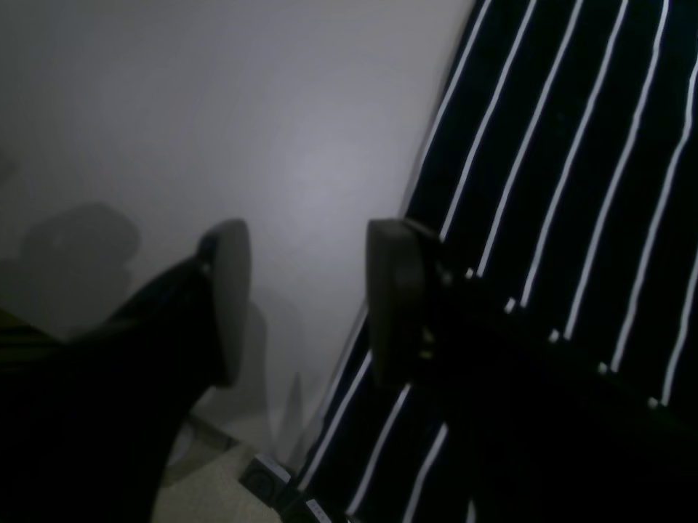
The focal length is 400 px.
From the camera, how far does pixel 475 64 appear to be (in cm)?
24.8

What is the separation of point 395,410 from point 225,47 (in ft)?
0.79

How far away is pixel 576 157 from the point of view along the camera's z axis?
0.25 meters

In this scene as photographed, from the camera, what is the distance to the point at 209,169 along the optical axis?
23.0 centimetres

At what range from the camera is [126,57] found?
0.788 ft

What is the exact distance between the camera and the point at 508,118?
0.25m

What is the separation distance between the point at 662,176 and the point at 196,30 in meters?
0.29

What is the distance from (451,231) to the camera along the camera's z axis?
233 millimetres

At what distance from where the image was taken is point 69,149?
229 mm

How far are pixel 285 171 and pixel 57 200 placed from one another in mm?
139

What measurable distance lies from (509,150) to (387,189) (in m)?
0.08

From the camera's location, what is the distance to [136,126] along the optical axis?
233 mm

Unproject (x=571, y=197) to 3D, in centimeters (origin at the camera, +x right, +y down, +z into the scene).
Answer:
(12.9, -3.8, 24.2)

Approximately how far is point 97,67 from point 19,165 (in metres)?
0.08

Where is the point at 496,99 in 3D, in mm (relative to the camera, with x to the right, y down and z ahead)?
(88, -97, 247)

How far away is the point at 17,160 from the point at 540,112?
1.052 feet

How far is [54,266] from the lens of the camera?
0.22m

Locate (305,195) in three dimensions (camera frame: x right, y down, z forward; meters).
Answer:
(-0.026, -0.038, 0.230)
